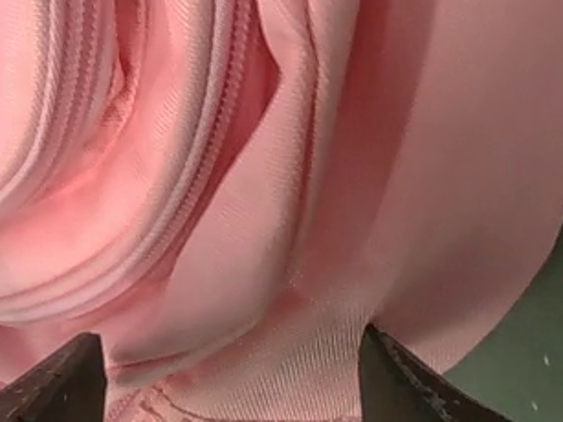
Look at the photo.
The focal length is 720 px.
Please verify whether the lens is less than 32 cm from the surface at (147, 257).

Yes.

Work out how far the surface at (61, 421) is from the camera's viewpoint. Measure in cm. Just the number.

10.5

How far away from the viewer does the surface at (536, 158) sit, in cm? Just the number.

13.6

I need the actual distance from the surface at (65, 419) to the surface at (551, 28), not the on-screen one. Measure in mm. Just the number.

101

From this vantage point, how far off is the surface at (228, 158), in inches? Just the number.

5.0

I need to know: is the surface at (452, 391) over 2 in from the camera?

Yes.

